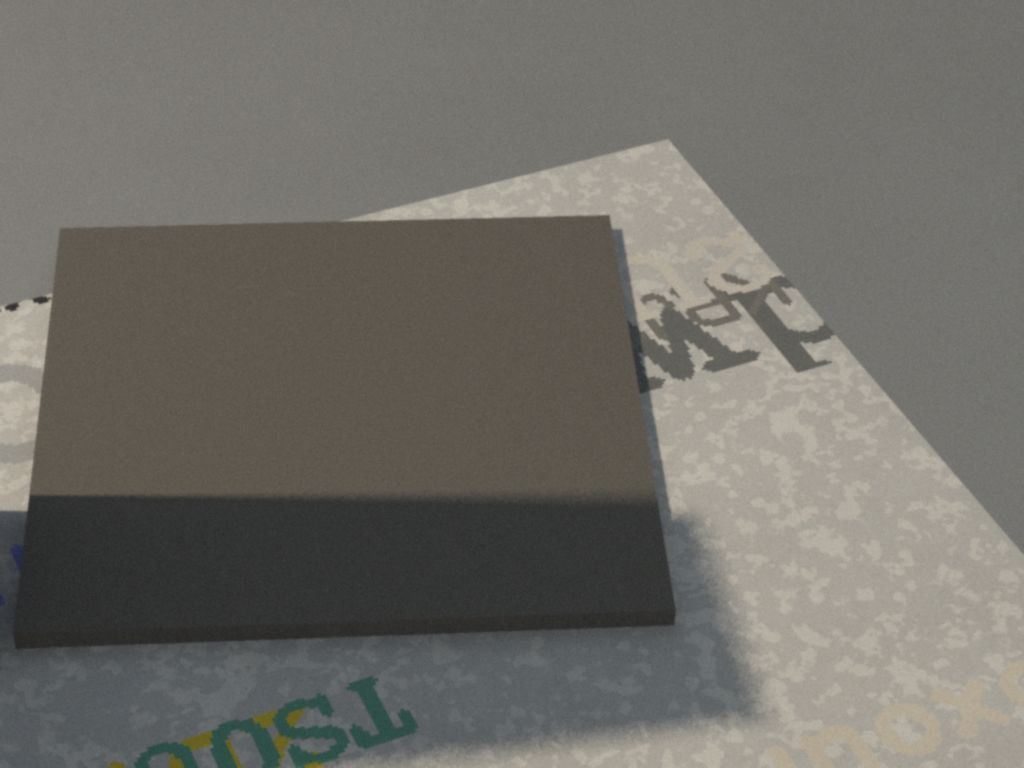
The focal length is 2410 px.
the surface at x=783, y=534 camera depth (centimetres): 41.6
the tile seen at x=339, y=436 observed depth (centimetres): 42.7
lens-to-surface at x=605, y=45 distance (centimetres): 53.4
